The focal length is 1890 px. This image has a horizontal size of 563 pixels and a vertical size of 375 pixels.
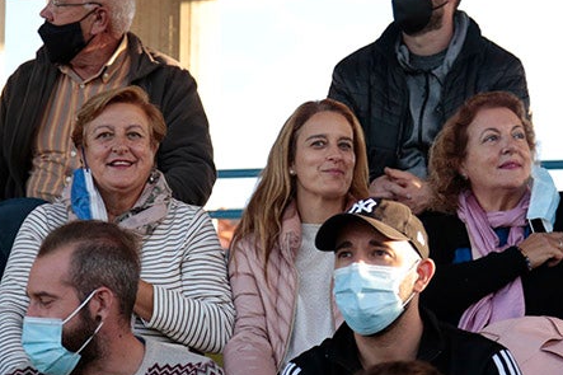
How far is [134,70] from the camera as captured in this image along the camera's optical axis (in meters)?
7.01

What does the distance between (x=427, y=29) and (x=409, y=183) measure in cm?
110

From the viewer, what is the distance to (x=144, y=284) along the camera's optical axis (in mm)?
5644

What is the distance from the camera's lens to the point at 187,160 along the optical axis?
6.75 meters

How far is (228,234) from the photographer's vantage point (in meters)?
11.5

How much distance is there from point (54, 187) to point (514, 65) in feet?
5.75

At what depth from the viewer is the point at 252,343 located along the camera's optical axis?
5.64m

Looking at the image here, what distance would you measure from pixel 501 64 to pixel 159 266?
1755 millimetres

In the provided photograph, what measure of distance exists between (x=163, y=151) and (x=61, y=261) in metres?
1.66

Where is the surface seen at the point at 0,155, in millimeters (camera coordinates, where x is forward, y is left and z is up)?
(7160, 1061, 120)

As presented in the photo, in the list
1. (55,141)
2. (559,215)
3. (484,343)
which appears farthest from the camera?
(55,141)

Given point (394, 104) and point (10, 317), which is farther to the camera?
point (394, 104)

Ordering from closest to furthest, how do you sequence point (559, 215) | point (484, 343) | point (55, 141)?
point (484, 343) → point (559, 215) → point (55, 141)

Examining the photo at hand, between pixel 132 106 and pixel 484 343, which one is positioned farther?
pixel 132 106

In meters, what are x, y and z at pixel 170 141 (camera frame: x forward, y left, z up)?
(6.81, 0.40, 0.16)

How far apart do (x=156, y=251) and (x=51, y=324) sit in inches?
36.8

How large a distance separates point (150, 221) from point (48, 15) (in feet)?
4.34

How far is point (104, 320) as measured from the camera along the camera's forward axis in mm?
5134

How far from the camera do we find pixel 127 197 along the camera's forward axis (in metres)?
6.09

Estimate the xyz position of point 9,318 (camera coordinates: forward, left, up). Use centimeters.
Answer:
(562, 81, -39)

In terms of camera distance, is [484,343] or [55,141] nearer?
[484,343]

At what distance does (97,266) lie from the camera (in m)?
5.16

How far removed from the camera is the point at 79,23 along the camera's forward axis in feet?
22.9
